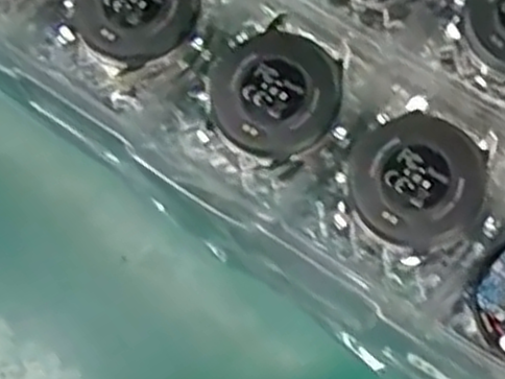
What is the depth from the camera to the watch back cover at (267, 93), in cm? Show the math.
Edge pixels: (272, 25), (272, 160)
True span across the line of sight: about 4.5 cm
Span in pixels = 160 - 25 = 135 px
Focal length: about 810 px
Distance = focal length * true span / span in pixels = 810 * 4.5 / 135 = 27.0 cm
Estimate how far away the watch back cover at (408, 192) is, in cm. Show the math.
Edge pixels: (419, 111), (419, 255)
True span across the line of sight: about 4.7 cm
Span in pixels = 255 - 111 = 144 px
Distance = focal length * true span / span in pixels = 810 * 4.7 / 144 = 26.4 cm
